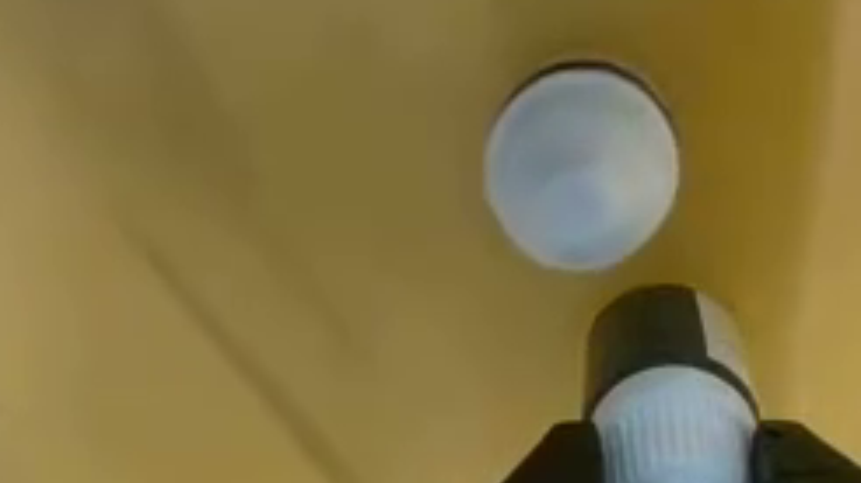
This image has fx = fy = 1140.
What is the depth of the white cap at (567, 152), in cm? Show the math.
Physical span ≈ 1.8 cm
Opposite edges: (513, 98), (649, 234)
Apparent span = √((649 - 513)² + (234 - 98)²) = 192 px
Distance = focal length × physical span / apparent span = 1140 × 1.8 / 192 = 10.7 cm
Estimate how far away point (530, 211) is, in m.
0.105
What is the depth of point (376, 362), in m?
0.145
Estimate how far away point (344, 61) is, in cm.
13.5
